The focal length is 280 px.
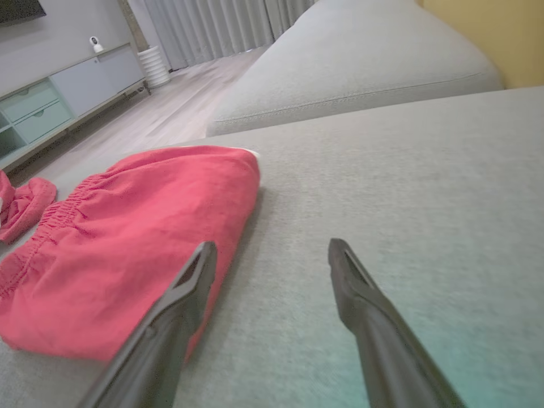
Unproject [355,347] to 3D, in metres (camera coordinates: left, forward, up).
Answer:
(-0.037, 0.118, -0.063)

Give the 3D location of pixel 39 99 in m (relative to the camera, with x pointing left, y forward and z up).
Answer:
(1.612, 1.931, 0.728)

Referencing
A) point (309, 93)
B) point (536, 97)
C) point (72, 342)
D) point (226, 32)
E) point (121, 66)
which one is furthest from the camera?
point (226, 32)

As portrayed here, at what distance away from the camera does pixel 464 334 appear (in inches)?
4.32

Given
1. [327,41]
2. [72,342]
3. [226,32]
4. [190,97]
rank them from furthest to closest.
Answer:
[226,32]
[190,97]
[327,41]
[72,342]

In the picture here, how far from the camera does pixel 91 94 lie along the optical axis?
231.5 cm

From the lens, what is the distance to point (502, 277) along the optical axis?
123 millimetres

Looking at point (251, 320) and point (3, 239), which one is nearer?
point (251, 320)

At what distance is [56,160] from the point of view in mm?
1990

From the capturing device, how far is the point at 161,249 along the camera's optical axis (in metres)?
0.144

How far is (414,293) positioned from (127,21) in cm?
385.2

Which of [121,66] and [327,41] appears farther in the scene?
[121,66]

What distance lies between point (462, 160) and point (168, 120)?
6.741 ft

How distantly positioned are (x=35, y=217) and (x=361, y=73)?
0.537 metres

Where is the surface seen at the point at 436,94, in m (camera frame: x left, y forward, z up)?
(-0.263, 0.457, 0.175)

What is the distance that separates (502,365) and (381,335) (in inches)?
2.78

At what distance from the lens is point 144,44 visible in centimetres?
314.8

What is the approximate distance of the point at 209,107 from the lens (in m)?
1.969

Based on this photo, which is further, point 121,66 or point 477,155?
point 121,66

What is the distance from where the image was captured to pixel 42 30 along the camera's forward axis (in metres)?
2.266

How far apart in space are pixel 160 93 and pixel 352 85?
2855 millimetres

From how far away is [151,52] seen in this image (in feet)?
10.040

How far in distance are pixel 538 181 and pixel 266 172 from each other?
0.608 ft
